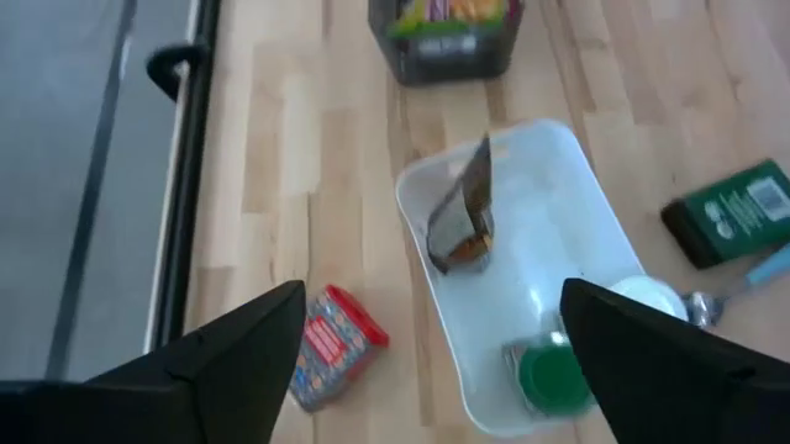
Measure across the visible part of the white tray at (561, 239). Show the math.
Physical size ~ 15.7 cm
Opposite edges: (437, 307), (630, 245)
Apparent size = sqrt((630 - 437)**2 + (307 - 245)**2) = 203 px
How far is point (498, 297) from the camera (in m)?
0.340
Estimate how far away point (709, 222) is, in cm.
30.3
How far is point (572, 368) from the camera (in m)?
0.218
